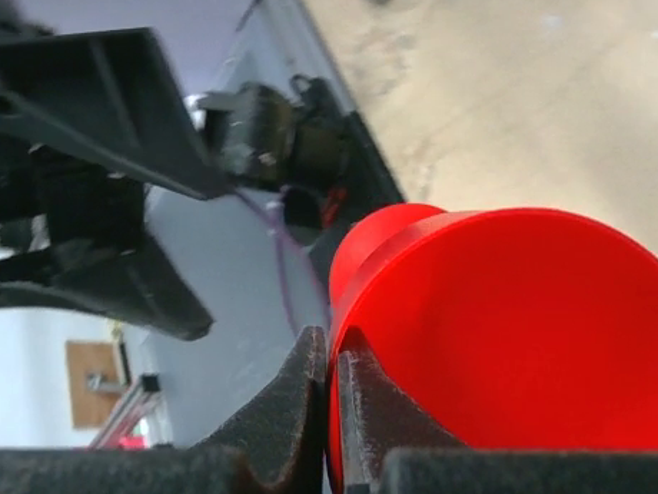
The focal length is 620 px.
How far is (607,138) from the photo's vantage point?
0.411m

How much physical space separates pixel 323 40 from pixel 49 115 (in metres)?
0.500

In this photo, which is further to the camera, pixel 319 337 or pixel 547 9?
pixel 547 9

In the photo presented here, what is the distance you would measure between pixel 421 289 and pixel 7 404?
2870 mm

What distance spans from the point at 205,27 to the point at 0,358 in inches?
93.57

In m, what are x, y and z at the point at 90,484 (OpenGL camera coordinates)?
(-0.013, -0.013, -0.033)

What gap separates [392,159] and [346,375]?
1.576 feet

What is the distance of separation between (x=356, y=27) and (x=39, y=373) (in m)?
2.593

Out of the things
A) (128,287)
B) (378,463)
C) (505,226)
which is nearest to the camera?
(378,463)

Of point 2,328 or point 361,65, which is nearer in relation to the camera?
point 361,65

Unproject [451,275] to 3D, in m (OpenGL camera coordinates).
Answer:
(0.027, -0.006, -0.139)

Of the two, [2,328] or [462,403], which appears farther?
[2,328]

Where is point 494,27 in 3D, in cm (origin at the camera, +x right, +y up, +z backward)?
(13.1, 17.3, -49.6)

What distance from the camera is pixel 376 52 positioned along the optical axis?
60.6 centimetres

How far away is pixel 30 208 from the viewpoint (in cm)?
28.6

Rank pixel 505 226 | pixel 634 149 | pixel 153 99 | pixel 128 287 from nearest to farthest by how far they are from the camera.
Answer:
pixel 505 226 → pixel 153 99 → pixel 128 287 → pixel 634 149

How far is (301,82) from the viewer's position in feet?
2.268

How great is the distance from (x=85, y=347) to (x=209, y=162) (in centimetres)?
298.3

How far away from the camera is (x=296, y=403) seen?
9.4 centimetres

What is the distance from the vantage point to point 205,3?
776mm

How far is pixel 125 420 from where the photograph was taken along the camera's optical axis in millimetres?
928

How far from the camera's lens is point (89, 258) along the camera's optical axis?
298 mm

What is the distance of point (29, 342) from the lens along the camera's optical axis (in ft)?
9.154
